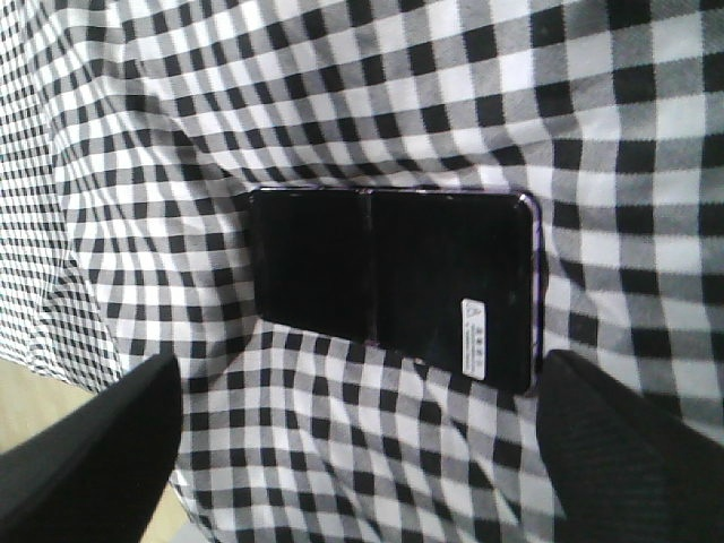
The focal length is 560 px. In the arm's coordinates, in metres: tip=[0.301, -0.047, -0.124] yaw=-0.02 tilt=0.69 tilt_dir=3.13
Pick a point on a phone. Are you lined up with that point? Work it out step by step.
Phone: pixel (397, 284)
Going straight down, the gripper lands at: (553, 260)
Gap right in the image ≈ -0.068 m
Gap up in the image ≈ -0.031 m
Image right, in the arm's axes = (cos(yaw), sin(yaw)) = (cos(-0.02), sin(-0.02)) = (1.000, -0.020)
Image up, in the arm's axes = (-sin(yaw), cos(yaw)) = (0.020, 1.000)
Move = gap right × image right + gap up × image up = -0.068 × (1.000, -0.020) + (-0.031) × (0.020, 1.000) = (-0.069, -0.030) m
Target = tip + move = (0.301, -0.047) + (-0.069, -0.030) = (0.232, -0.077) m
Distance to move = √((-0.069)² + (-0.030)²) = 0.075 m
Lined up (within 0.02 m)? 0.075 ≥ 0.02, so no
